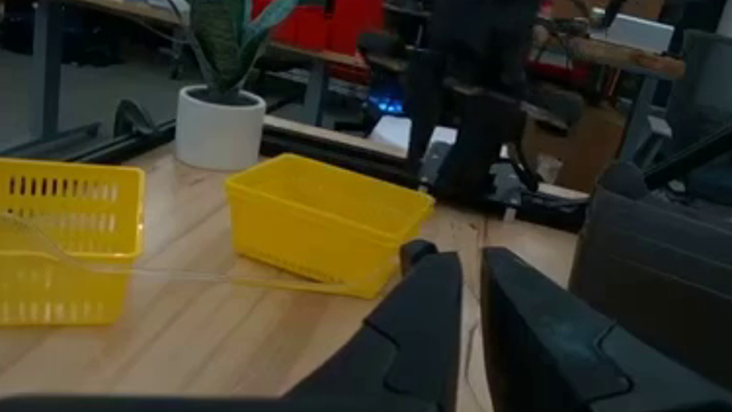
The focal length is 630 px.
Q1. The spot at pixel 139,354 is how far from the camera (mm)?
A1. 387 mm

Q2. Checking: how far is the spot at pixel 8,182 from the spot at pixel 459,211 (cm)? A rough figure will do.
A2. 44 cm

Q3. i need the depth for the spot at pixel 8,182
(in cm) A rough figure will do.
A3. 48 cm

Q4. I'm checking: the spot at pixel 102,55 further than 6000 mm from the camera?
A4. No

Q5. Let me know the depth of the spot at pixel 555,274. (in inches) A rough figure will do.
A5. 24 in

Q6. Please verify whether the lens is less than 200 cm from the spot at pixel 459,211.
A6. Yes

